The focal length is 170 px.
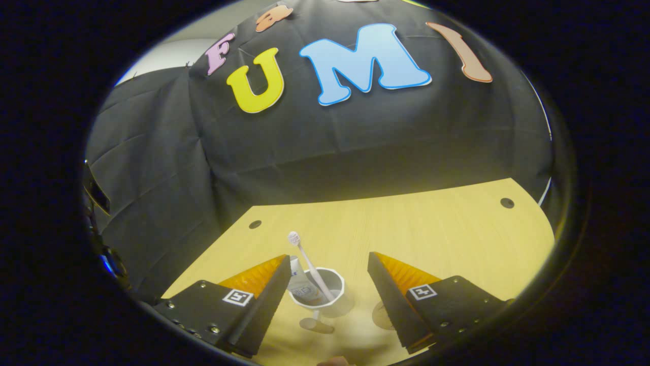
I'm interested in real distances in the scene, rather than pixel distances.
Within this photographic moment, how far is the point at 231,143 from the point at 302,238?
63.1 centimetres

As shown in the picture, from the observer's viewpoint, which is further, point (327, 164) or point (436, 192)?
point (327, 164)

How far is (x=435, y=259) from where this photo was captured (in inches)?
9.32

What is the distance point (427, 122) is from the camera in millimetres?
362

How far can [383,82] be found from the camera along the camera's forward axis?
1.153ft

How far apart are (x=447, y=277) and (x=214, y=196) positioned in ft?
3.701

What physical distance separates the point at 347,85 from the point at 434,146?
1.099ft

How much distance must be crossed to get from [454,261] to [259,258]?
0.461 metres

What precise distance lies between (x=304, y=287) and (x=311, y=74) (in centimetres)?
62.9

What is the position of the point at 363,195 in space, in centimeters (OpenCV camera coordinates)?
(13.8, 3.3, 58.2)

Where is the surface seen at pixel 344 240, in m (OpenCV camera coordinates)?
(0.046, 0.147, 0.382)

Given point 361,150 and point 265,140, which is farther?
point 265,140

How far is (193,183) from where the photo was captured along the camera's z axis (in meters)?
0.707

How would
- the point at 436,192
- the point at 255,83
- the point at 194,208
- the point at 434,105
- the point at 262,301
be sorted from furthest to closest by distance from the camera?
the point at 194,208 > the point at 255,83 > the point at 436,192 > the point at 434,105 > the point at 262,301

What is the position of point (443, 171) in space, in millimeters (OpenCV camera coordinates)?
(371, -59, 416)

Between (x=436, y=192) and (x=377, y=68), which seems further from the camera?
(x=436, y=192)

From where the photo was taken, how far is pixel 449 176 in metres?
0.413

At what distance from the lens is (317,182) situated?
2.053 ft

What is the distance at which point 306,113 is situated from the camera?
1.662ft

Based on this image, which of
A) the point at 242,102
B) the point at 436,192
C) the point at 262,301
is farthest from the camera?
the point at 242,102

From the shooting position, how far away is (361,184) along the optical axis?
1.841ft

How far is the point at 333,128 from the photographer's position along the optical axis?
0.499 metres

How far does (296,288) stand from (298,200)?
21.78 inches
